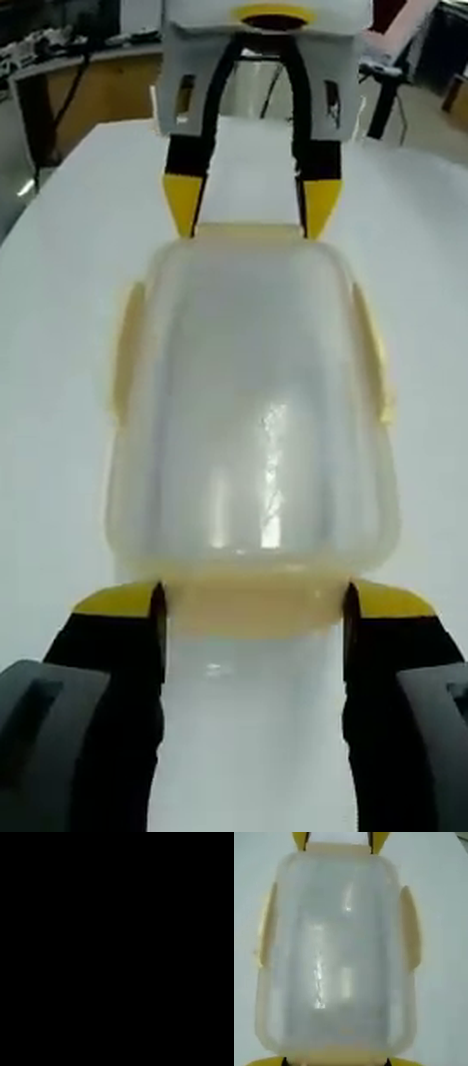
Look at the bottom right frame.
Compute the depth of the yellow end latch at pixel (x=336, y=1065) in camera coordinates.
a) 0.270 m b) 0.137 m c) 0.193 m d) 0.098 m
d
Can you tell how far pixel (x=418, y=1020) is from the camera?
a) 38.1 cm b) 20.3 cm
b
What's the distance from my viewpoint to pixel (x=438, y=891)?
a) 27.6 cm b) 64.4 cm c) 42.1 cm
a
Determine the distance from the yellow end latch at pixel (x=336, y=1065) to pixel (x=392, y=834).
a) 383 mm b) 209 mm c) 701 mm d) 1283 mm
a
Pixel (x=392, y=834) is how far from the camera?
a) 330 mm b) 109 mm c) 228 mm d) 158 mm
a
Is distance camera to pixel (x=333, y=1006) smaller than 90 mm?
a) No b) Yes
a
